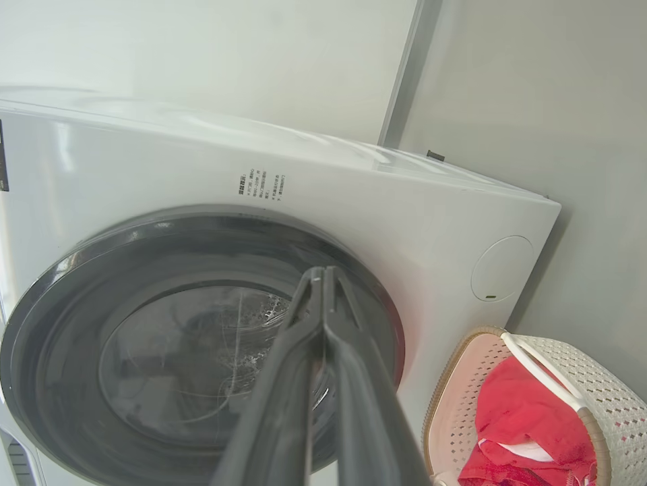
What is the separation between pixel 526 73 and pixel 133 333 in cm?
78.4

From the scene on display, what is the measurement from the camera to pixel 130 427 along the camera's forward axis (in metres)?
0.454

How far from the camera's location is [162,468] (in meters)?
0.482

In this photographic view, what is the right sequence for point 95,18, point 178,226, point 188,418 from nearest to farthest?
point 178,226, point 188,418, point 95,18

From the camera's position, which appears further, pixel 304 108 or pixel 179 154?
pixel 304 108

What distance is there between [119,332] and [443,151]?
787mm

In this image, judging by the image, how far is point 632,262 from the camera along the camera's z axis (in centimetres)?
39.6

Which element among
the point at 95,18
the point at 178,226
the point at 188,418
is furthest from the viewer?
the point at 95,18

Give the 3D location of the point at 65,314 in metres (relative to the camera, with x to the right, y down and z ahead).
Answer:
(-0.275, 0.076, 0.356)

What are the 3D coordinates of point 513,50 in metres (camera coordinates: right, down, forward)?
(0.379, -0.382, 0.667)

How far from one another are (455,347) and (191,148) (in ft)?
1.531

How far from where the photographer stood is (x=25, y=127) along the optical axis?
0.317 metres

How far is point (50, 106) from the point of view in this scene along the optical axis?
1.125ft

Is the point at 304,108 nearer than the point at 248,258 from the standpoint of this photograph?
No

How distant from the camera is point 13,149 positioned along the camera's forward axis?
0.320m

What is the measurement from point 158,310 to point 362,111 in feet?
2.552

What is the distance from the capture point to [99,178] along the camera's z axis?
1.125ft

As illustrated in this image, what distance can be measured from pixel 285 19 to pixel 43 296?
80.0 cm

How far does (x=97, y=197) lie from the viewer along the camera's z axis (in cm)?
34.8

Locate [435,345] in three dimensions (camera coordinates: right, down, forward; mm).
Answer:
(177, 162, 509)

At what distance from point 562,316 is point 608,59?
382mm

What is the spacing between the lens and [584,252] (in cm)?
46.0

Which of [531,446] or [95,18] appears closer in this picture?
[531,446]
